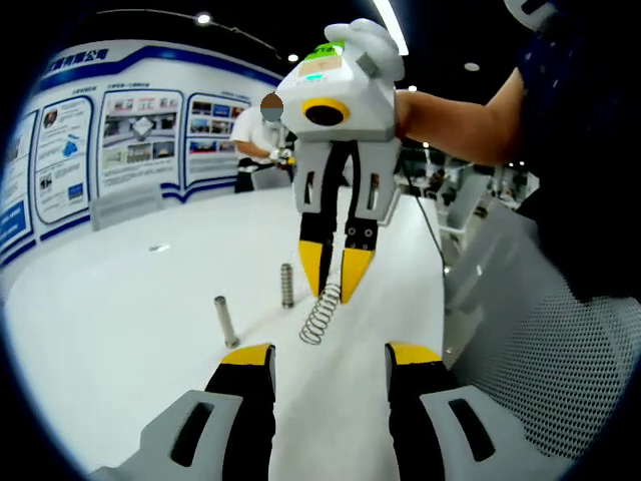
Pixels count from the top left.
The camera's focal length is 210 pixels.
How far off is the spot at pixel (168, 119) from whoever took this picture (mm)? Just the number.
1416
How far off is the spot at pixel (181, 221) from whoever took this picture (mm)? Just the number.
629
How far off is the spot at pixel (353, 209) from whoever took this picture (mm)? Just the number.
152
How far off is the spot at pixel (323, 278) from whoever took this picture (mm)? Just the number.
167
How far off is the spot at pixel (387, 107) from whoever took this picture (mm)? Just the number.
104
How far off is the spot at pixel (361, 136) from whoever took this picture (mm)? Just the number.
135
